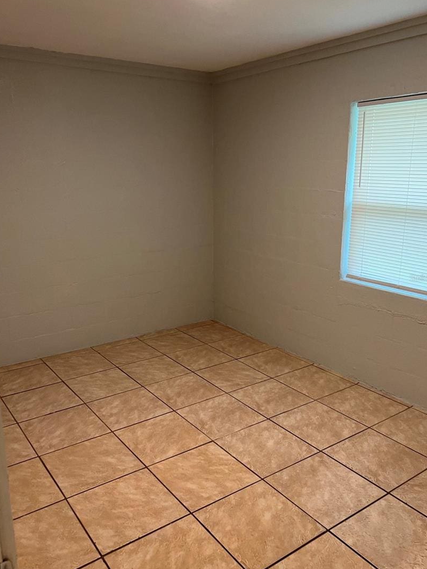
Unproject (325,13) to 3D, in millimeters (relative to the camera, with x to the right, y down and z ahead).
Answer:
(622, -1509, 2630)

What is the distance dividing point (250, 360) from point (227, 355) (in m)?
0.23

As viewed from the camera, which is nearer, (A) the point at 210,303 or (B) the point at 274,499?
(B) the point at 274,499

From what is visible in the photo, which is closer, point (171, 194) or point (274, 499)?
point (274, 499)

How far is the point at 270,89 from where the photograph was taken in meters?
3.87

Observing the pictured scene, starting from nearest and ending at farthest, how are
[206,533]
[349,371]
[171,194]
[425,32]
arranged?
1. [206,533]
2. [425,32]
3. [349,371]
4. [171,194]

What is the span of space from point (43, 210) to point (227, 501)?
8.53 feet

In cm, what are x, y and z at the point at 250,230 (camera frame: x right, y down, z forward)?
(34, -49, 429)

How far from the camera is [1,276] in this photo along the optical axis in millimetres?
3664

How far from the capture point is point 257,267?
4.29 m

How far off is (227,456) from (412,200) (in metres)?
1.95

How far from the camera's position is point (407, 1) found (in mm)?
2460

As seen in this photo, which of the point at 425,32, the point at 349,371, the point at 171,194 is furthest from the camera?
the point at 171,194

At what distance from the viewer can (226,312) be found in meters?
4.76

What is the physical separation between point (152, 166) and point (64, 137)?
81 centimetres

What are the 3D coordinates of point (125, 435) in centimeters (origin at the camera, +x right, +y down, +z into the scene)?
(-53, 91, 286)

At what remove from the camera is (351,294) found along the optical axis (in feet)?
11.5

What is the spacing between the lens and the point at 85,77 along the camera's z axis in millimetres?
3742

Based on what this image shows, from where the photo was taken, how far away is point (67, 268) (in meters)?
3.96

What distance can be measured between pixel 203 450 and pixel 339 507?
788 mm

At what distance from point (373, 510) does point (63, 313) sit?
9.19 ft

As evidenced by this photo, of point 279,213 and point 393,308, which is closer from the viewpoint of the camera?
point 393,308

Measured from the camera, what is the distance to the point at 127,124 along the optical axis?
403cm
